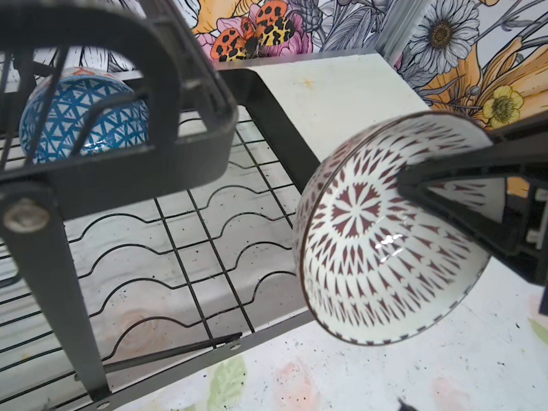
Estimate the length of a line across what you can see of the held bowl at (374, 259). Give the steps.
Physical span ≈ 11.3 cm
Opposite edges: (390, 344), (394, 119)
Apparent span = √((394 − 390)² + (344 − 119)²) = 225 px
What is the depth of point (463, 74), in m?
0.590
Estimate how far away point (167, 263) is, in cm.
31.9
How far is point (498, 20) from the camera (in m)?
0.526
